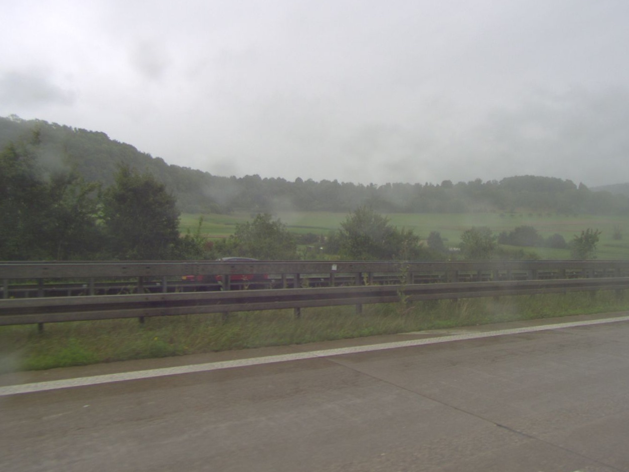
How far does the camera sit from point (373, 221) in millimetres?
41195

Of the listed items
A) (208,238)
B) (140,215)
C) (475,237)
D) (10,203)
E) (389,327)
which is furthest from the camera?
(475,237)

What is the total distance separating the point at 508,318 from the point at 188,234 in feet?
92.0

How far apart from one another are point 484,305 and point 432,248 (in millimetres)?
36502

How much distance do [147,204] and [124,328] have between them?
25397 millimetres

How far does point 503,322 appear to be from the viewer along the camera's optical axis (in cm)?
1009

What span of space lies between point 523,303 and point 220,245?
86.1 ft

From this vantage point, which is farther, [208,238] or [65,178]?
[208,238]

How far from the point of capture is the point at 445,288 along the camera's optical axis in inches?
400

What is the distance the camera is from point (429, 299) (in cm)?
1001

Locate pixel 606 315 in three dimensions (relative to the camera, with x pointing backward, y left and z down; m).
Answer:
(-10.84, -6.22, 1.63)

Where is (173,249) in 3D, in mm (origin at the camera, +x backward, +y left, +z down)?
(-32083, 9315, 879)

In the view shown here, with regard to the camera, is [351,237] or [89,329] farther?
[351,237]

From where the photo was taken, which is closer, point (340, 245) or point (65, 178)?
point (65, 178)

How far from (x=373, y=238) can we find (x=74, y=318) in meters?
36.3

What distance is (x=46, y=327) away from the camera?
6380 mm

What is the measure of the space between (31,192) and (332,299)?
2506 centimetres

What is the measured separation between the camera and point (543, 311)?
10.9 metres

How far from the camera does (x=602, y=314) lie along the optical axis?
10832 millimetres

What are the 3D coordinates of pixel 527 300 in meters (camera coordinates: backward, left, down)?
(-11.07, -4.65, 1.36)

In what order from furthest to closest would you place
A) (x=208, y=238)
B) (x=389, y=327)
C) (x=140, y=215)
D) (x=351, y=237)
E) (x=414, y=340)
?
(x=351, y=237) → (x=208, y=238) → (x=140, y=215) → (x=389, y=327) → (x=414, y=340)

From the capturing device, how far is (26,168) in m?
26.3

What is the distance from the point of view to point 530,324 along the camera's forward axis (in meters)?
9.31
